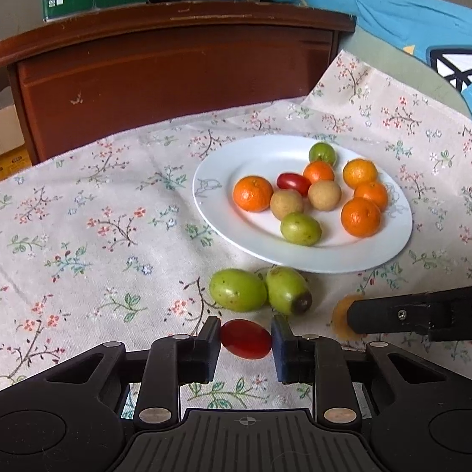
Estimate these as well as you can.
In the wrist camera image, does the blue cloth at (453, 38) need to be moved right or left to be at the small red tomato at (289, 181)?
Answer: left
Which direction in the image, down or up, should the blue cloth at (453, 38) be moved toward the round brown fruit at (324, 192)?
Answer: down
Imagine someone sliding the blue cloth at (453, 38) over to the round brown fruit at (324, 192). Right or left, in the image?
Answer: left
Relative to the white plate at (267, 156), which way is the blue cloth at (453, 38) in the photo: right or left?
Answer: right
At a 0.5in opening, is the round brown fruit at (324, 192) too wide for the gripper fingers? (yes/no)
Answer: yes
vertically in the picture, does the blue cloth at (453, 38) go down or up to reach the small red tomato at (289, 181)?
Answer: down
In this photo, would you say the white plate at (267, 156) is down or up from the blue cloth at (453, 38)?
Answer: down
